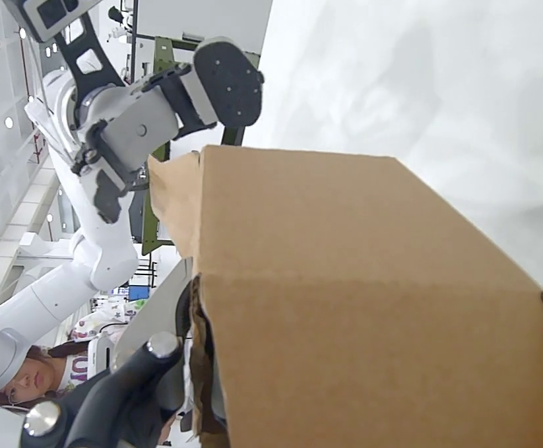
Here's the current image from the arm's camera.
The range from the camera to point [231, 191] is 10 centimeters.
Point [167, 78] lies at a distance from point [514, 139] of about 22 centimeters.
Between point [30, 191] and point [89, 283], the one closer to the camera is point [89, 283].
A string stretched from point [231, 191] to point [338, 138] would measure 28 centimeters.
